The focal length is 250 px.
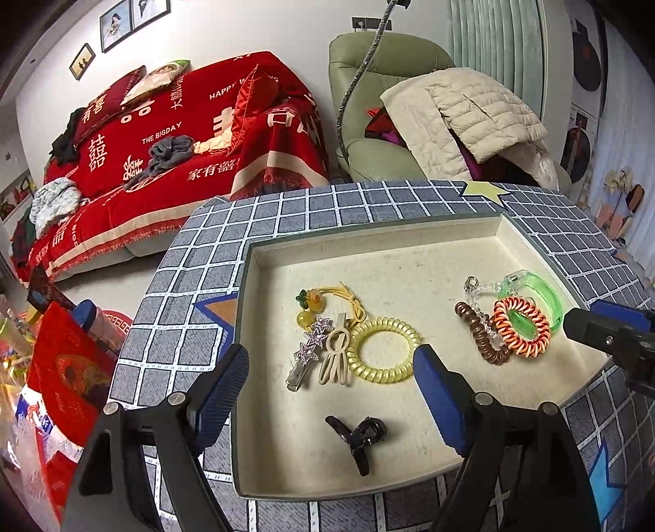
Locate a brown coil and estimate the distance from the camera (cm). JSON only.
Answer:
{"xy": [481, 335], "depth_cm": 15.2}

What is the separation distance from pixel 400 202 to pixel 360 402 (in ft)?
0.877

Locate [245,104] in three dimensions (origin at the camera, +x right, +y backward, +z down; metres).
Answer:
(-0.332, -0.771, -0.685)

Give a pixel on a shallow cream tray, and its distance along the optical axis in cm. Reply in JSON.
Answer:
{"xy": [409, 253], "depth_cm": 24.9}

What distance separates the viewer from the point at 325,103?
49.31 inches

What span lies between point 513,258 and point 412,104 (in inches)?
23.41

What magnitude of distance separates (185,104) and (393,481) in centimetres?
169.5

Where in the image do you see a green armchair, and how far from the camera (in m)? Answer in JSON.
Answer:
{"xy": [364, 120], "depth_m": 0.874}

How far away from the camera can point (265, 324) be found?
0.660 feet

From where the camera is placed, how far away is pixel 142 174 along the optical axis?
3.144 feet

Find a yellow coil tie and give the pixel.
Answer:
(383,349)

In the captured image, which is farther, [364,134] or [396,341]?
[364,134]

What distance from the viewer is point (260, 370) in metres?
0.171

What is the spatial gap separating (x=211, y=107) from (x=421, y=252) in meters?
1.450

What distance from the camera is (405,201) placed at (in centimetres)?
32.8

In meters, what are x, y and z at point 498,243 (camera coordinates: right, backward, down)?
(0.204, -0.256, -0.045)

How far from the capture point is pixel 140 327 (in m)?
0.204

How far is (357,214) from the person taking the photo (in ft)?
1.022

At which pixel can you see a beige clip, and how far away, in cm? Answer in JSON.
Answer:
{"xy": [336, 356], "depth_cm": 17.2}

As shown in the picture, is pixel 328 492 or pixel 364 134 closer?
pixel 328 492

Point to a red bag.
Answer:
[69,368]

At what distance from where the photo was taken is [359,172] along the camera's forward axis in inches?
24.66

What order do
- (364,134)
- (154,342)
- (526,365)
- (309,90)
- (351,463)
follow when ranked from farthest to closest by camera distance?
(309,90)
(364,134)
(154,342)
(526,365)
(351,463)
